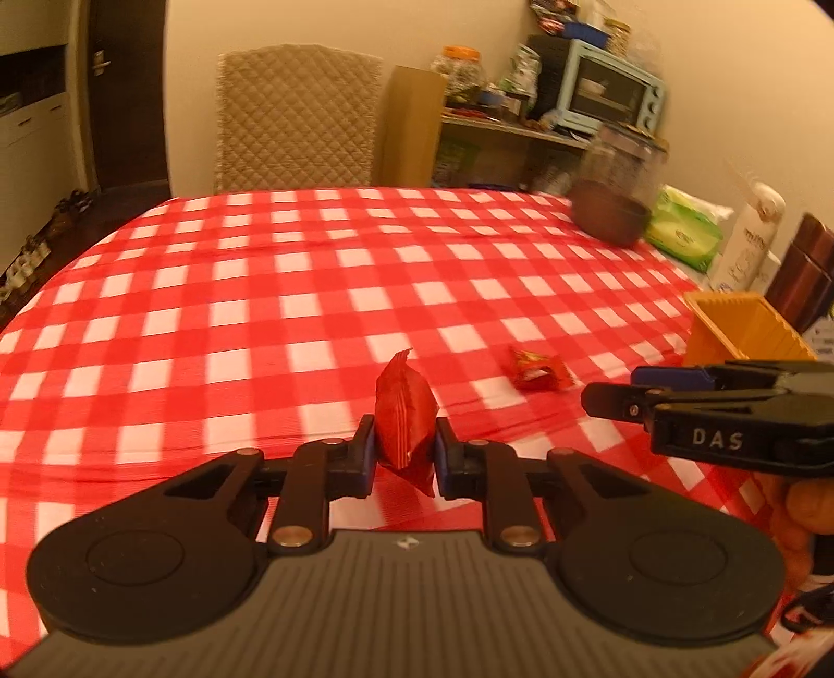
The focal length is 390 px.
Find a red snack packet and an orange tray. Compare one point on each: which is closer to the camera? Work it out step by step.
Red snack packet: pixel (406, 406), depth ~ 13.0 cm
Orange tray: pixel (736, 326), depth ~ 30.6 cm
Comparison: 13.0 < 30.6
Closer: red snack packet
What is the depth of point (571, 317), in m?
0.325
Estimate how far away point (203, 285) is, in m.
0.286
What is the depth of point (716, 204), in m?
0.914
